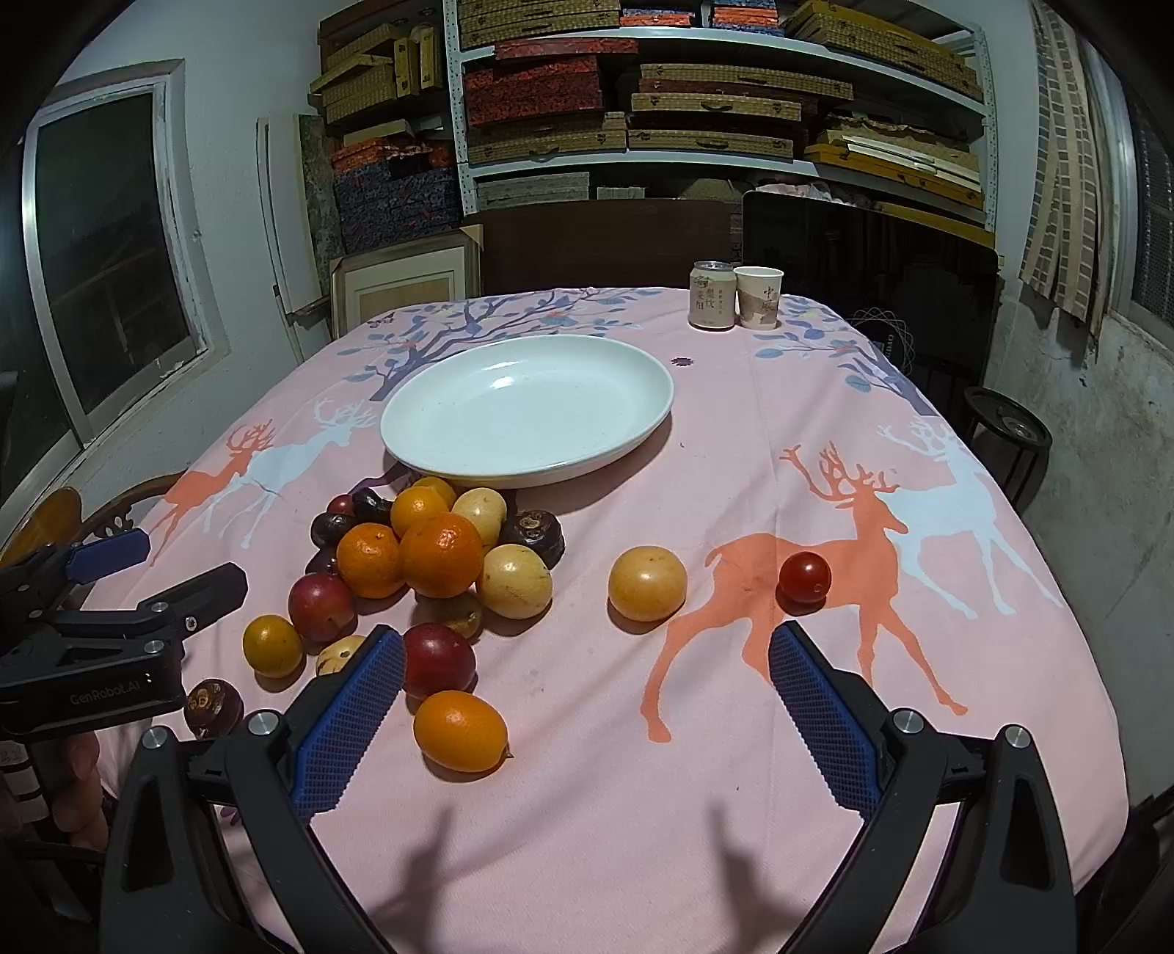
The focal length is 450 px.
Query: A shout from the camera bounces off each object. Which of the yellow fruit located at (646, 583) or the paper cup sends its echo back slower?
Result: the paper cup
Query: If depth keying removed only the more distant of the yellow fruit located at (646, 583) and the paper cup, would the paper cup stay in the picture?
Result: no
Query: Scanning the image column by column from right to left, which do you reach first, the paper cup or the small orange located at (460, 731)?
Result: the paper cup
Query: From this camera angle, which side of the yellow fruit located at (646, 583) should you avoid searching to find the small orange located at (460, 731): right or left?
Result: right
